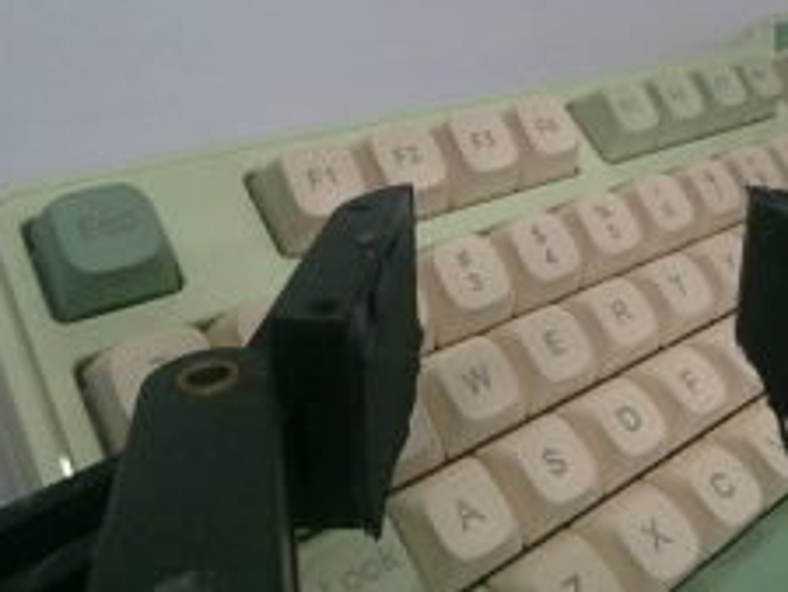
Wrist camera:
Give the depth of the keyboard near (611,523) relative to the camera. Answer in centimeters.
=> 12.8
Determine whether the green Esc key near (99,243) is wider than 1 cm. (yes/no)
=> yes
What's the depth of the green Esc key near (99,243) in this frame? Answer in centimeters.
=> 11.7
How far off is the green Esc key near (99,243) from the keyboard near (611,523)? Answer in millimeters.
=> 94
